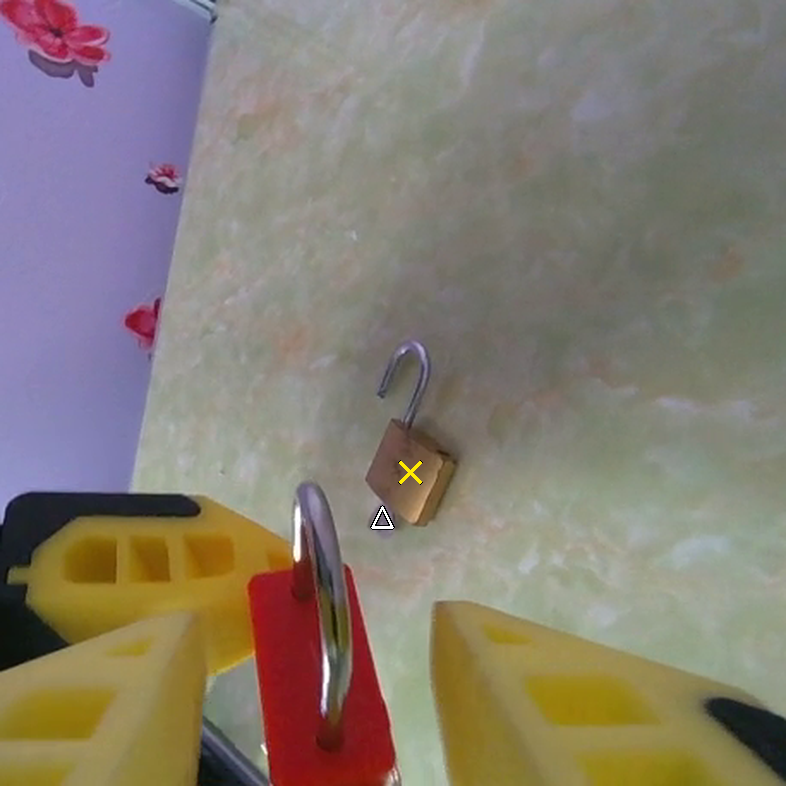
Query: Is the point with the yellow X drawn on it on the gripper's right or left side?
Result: Right
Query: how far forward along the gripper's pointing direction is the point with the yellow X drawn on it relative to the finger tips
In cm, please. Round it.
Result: About 22 centimeters
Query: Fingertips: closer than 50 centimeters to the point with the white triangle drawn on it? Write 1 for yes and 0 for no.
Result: 1
